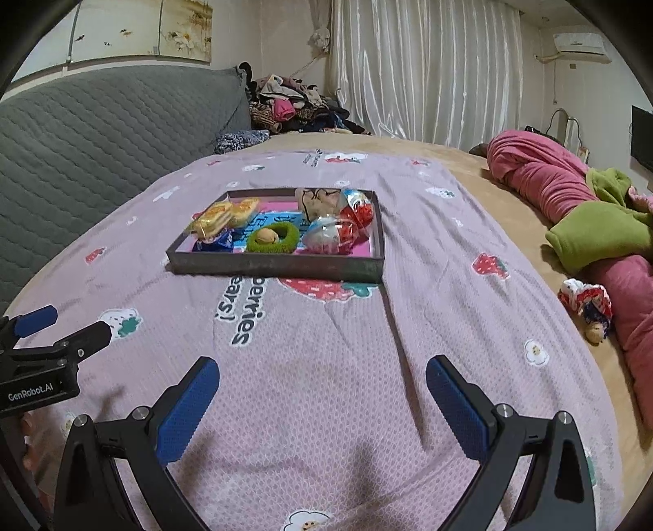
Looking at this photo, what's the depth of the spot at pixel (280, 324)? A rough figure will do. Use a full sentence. From the lens, the spot at pixel (280, 324) is about 24 cm away.
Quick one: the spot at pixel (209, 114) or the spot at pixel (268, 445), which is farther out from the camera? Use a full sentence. Between the spot at pixel (268, 445) and the spot at pixel (209, 114), the more distant from the lens is the spot at pixel (209, 114).
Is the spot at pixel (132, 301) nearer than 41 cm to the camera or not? Yes.
